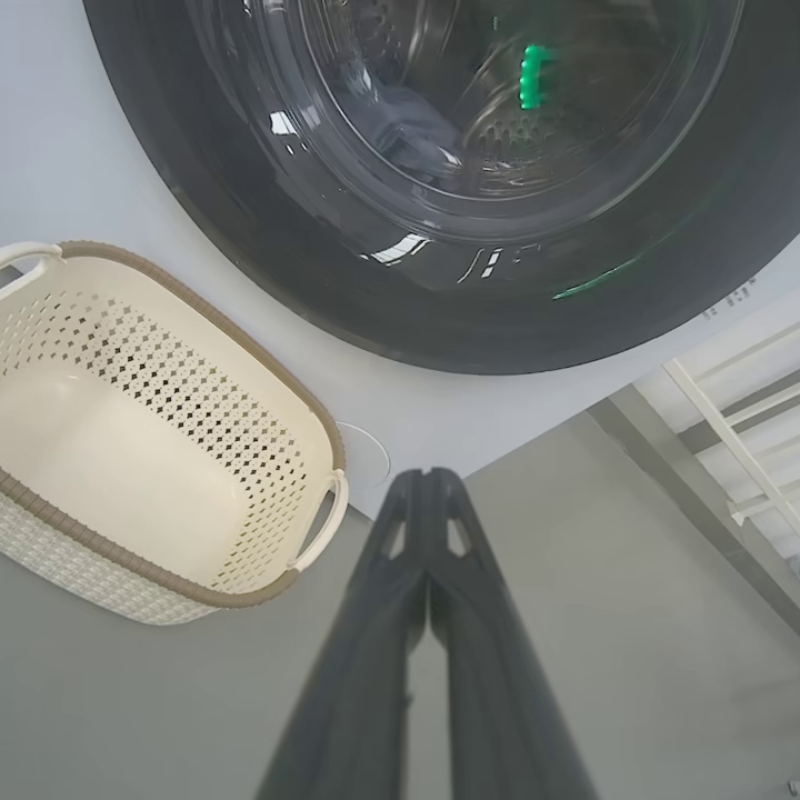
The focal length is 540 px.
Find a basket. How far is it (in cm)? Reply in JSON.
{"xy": [128, 451], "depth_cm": 48.7}
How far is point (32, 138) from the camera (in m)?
0.385
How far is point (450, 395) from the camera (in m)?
0.492
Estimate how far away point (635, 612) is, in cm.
104.5
